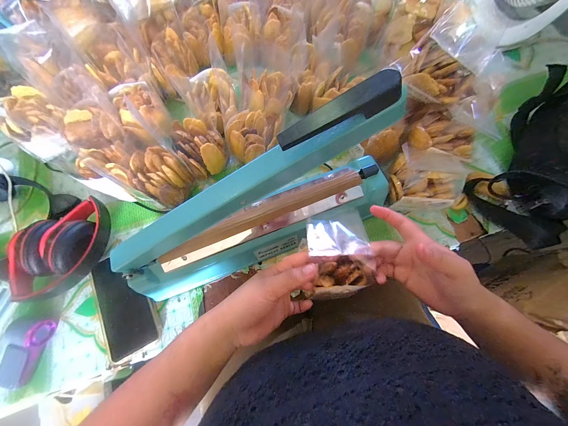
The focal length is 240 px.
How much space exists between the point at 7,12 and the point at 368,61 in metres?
0.75

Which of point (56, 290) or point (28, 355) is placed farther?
point (56, 290)

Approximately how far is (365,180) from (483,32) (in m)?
0.48

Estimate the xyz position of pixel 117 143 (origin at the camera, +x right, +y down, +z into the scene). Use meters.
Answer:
(-0.288, -0.120, 0.416)

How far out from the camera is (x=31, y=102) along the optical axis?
0.41 m

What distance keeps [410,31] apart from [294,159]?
0.35 meters

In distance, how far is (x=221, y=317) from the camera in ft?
0.76

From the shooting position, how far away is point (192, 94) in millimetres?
436

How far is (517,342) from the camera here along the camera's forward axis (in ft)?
0.78

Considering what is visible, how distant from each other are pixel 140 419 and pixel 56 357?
11.14 inches

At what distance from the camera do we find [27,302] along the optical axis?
1.215 ft

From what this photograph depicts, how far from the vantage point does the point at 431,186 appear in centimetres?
34.7

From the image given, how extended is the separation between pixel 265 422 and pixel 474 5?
0.80m

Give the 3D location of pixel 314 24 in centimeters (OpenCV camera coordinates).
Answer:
(5.9, -35.9, 45.9)

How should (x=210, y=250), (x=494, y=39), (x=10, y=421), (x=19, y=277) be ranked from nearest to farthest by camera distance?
(x=210, y=250)
(x=19, y=277)
(x=494, y=39)
(x=10, y=421)

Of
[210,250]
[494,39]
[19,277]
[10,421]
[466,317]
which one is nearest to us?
[466,317]

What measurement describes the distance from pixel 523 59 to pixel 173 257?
0.77 m

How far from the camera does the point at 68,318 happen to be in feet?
1.26

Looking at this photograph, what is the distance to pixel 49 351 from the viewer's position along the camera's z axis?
368 millimetres

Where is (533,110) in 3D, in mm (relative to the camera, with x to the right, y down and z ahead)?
(453, -187, 437)

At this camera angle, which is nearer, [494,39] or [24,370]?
[24,370]

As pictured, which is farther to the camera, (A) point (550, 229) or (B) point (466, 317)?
(A) point (550, 229)

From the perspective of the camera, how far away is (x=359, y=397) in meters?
0.17
